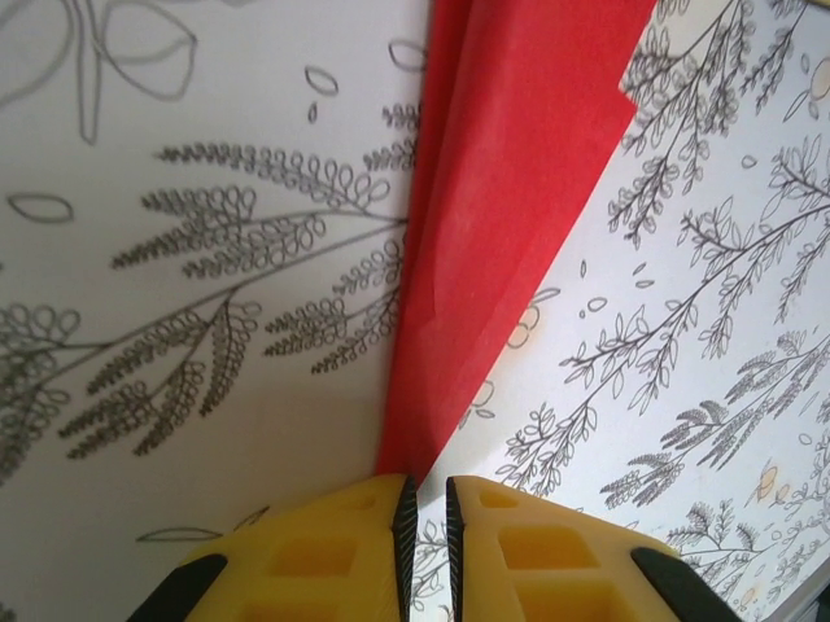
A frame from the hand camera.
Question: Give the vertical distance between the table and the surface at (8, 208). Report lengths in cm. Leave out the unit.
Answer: 0.0

